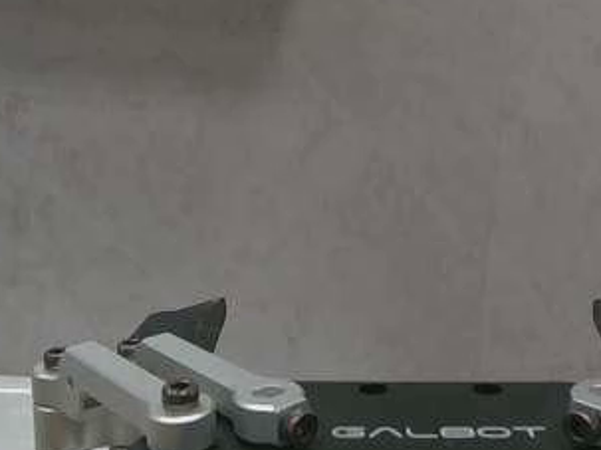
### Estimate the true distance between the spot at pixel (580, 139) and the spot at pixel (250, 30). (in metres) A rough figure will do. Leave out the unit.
0.29

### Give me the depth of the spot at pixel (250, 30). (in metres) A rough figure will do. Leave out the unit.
0.60

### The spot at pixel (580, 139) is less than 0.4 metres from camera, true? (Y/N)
N

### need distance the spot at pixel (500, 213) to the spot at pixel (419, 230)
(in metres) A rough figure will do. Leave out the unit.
0.07

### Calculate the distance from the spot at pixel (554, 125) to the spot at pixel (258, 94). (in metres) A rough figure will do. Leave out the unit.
0.25

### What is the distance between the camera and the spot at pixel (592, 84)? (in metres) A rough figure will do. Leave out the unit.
0.62

